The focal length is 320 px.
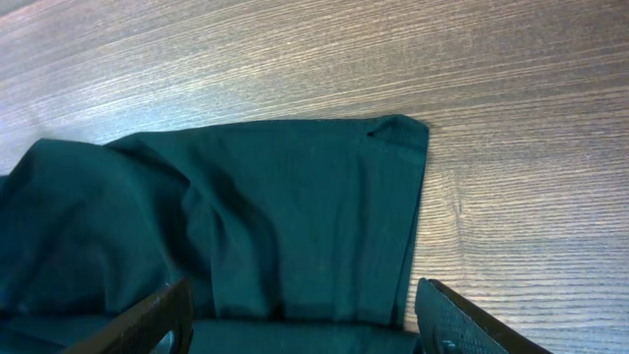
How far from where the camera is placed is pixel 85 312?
0.956ft

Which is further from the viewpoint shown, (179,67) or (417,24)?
(179,67)

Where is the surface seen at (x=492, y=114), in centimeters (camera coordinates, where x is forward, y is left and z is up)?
(21.5, -12.3, 4.2)

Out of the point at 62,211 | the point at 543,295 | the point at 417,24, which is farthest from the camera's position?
the point at 62,211

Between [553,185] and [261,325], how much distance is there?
0.713ft

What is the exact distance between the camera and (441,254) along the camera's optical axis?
21.0cm

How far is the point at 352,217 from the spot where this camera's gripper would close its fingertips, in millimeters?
139

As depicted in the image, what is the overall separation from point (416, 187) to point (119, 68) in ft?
1.034

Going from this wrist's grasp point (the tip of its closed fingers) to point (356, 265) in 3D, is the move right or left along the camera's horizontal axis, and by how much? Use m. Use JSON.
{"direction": "right", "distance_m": 0.032}

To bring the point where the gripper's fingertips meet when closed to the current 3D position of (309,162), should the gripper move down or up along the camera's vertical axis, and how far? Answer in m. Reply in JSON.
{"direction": "up", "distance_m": 0.045}

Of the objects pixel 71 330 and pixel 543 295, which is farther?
pixel 71 330

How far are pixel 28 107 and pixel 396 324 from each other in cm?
44.4

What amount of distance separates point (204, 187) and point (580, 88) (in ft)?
0.902

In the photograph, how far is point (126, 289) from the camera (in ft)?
0.909

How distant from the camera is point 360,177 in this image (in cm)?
23.4

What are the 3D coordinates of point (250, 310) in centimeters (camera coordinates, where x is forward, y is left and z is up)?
(23.9, 4.6, -10.1)

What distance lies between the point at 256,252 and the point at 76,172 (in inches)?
8.11

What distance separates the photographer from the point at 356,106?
245 mm

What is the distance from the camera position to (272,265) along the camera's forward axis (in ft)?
0.794

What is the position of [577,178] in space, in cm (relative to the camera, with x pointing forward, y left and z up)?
(19.5, -16.4, -0.1)

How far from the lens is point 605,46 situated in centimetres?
20.2

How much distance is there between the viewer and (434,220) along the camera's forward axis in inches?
8.45

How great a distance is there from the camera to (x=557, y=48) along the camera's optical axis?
0.210 metres

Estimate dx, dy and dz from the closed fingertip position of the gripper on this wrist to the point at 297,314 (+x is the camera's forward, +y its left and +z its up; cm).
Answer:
(13.6, 1.0, -6.6)

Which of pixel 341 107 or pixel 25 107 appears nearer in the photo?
pixel 341 107

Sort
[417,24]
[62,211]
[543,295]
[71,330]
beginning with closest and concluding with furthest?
[543,295], [417,24], [71,330], [62,211]

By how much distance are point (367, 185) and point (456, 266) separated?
3.12 inches
